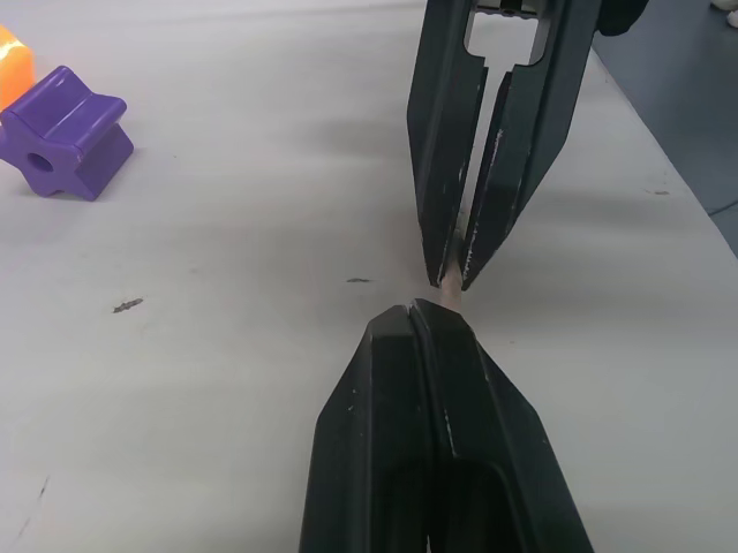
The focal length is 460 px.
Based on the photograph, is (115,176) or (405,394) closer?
(405,394)

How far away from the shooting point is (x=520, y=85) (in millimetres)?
92

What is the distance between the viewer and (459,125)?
0.094 metres

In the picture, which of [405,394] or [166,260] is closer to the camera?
[405,394]

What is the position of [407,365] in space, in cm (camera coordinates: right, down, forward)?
(0.6, 1.4, 6.9)

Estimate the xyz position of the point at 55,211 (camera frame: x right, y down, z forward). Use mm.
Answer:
(-102, -21, 147)

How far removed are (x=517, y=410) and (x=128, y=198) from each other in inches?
5.41

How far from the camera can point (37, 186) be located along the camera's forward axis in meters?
0.146

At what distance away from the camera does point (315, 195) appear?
138 mm

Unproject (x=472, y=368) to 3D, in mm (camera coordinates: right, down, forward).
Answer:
(15, 14, 67)

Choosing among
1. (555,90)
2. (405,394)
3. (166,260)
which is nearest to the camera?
(405,394)

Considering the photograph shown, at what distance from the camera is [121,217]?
0.142m

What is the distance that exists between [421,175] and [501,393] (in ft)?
0.171

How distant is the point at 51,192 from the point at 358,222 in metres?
0.104

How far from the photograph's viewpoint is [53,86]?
13.5 cm

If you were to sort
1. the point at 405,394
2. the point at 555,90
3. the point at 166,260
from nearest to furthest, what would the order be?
the point at 405,394 → the point at 555,90 → the point at 166,260

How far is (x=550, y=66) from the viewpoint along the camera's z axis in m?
0.091

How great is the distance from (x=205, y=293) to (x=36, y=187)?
3.11 inches

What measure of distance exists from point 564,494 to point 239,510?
6.2 centimetres

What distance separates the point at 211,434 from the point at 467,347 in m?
0.061

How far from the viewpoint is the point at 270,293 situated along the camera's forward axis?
0.117 metres

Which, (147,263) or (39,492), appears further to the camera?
(147,263)

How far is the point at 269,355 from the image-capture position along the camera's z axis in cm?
10.7
